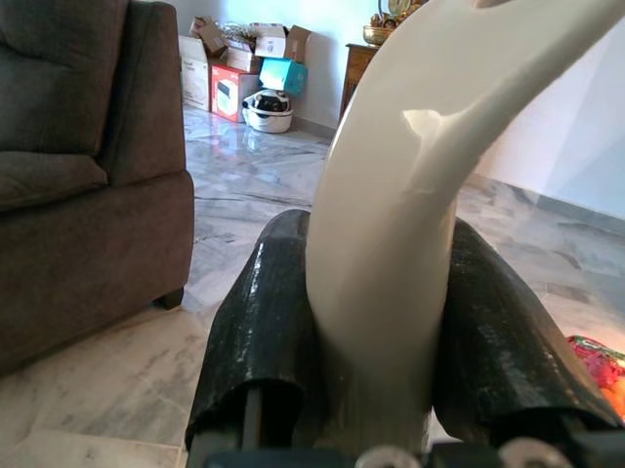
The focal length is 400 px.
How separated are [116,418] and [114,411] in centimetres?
2.0

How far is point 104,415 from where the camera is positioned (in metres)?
0.889

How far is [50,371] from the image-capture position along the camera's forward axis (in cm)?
97.7

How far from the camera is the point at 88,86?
812 mm

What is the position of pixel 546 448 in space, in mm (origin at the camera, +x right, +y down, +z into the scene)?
(39, 37, 66)

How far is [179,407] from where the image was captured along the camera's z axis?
3.039 feet

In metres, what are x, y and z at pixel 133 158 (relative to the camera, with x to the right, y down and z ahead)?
(-0.399, -0.157, 0.882)

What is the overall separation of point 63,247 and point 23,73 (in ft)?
1.197

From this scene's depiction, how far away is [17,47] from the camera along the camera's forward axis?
2.719 ft

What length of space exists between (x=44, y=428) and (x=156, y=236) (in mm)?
470

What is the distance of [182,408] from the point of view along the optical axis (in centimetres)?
92.4

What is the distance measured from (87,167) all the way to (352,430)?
92.8cm

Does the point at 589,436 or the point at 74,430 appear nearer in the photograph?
the point at 589,436

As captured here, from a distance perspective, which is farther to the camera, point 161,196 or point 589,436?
point 161,196

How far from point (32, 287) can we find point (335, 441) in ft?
3.145

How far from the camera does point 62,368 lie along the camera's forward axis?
3.256 ft

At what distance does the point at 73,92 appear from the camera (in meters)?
0.805

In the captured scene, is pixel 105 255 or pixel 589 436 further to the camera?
pixel 105 255

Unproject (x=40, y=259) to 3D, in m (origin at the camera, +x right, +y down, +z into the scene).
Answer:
(-0.560, 0.064, 0.815)

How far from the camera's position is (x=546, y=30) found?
0.207ft
